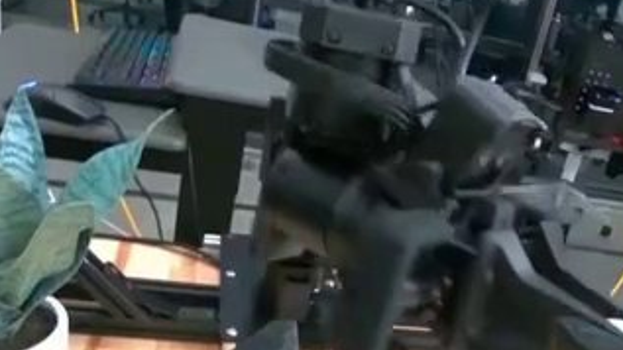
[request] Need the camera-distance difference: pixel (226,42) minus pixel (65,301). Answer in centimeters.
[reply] 66.2 cm
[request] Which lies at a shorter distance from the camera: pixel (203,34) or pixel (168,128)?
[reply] Pixel (168,128)
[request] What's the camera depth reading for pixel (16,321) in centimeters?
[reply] 44.8 cm
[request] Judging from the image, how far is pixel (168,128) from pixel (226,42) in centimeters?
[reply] 34.2 cm
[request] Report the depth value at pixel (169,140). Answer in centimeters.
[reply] 93.2 cm
